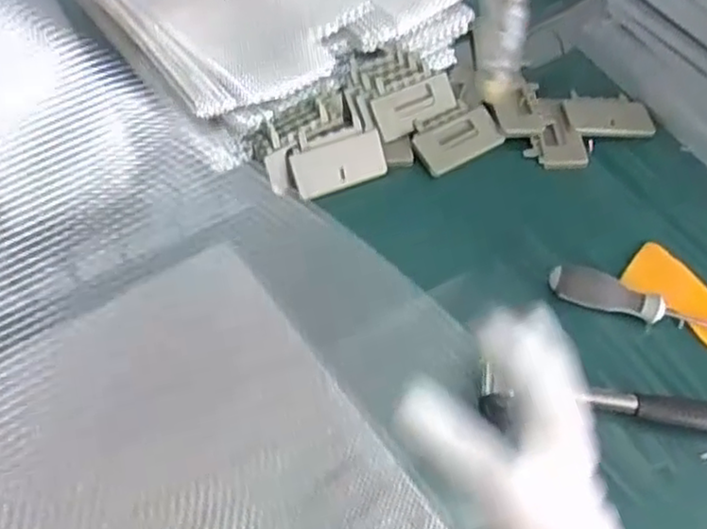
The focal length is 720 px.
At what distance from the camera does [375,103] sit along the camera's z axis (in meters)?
0.657

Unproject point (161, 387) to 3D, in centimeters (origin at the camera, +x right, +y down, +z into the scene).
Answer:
(-12.1, 7.7, 45.2)

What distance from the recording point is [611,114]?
0.689m

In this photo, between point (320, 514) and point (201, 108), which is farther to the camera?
point (201, 108)

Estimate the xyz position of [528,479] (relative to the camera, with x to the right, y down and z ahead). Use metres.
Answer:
(0.073, 0.090, 0.301)

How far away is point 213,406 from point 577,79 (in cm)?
50.9

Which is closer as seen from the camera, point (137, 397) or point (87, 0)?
point (137, 397)

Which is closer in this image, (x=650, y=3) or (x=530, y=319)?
(x=530, y=319)

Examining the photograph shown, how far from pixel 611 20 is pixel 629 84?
65mm

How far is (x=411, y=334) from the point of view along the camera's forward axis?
1.947 feet

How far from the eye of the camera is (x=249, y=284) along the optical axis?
1.718 feet

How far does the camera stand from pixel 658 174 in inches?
28.09

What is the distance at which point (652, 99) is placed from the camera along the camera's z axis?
27.41 inches

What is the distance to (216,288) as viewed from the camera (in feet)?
1.607

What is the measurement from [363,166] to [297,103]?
3.16 inches

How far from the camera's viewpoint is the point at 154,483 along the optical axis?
43.6 centimetres

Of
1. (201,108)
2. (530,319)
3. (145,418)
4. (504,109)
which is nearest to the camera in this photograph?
(530,319)

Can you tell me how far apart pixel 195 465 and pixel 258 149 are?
282 mm

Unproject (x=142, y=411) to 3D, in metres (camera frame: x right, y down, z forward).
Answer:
(-0.130, 0.091, 0.444)

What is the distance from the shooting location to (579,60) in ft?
2.474

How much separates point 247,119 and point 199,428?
11.37 inches

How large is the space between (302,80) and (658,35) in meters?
0.330

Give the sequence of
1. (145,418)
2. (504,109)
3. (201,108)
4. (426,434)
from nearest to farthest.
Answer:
(426,434) → (145,418) → (201,108) → (504,109)
